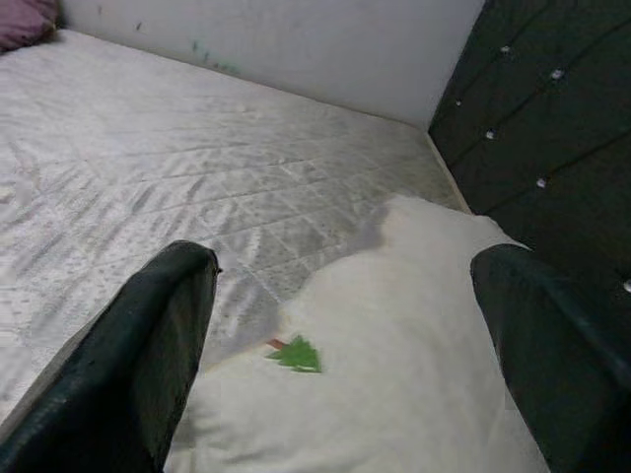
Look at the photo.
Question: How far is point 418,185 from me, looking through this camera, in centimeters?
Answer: Approximately 102.4 cm.

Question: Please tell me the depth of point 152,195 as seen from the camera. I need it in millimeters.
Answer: Somewhere near 706 mm.

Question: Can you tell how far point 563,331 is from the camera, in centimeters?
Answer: That's 6.9 cm.

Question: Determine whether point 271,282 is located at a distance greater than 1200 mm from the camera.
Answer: nope

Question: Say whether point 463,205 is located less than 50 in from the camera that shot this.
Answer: yep

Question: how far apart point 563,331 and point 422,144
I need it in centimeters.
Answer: Estimated: 127.2 cm.

